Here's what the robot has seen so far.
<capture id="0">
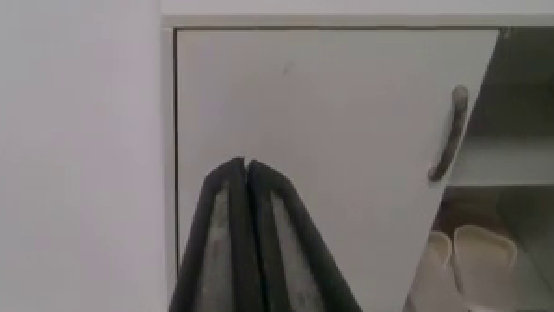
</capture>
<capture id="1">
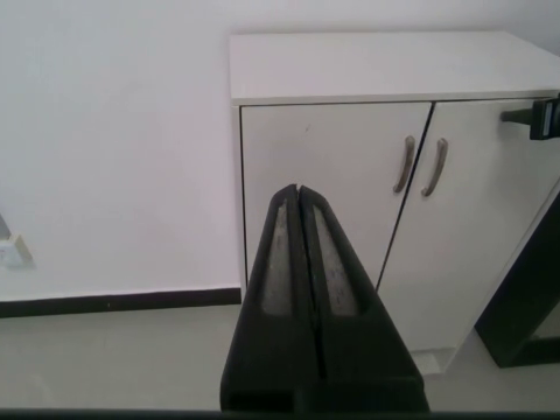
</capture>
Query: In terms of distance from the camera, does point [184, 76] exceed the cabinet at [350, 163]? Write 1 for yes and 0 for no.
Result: 1
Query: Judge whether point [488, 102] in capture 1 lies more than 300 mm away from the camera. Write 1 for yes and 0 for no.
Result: 1
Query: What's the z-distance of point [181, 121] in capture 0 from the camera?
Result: 492 mm
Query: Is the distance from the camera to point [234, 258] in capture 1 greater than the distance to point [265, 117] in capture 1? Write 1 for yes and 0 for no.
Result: 1
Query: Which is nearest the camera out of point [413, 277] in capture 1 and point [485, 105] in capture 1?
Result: point [485, 105] in capture 1
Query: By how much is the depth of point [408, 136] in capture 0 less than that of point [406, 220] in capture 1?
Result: 96 mm
